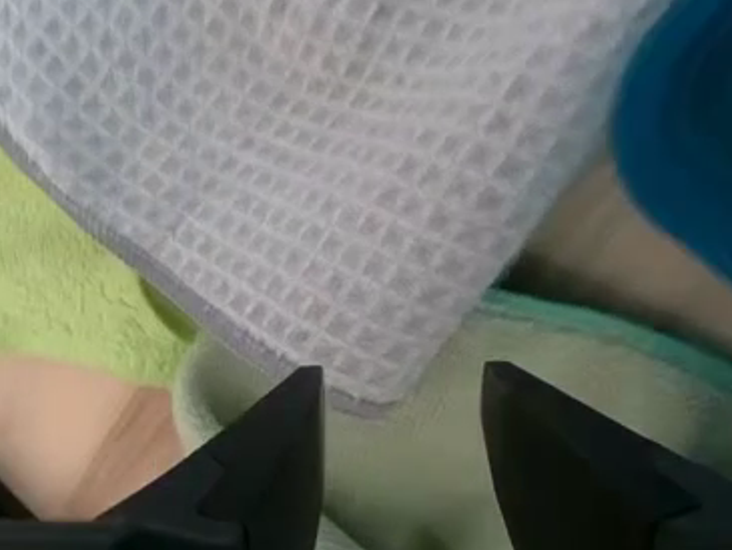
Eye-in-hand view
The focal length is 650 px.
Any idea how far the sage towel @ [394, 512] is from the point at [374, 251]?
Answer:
~94 mm.
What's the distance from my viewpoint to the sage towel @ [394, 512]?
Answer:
~199 mm.
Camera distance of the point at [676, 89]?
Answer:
~147 mm.
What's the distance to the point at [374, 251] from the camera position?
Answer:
~147 mm.
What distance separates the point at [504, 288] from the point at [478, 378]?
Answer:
~25 mm.
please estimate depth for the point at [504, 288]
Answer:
~176 mm.
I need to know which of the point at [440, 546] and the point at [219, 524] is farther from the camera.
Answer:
The point at [440, 546].
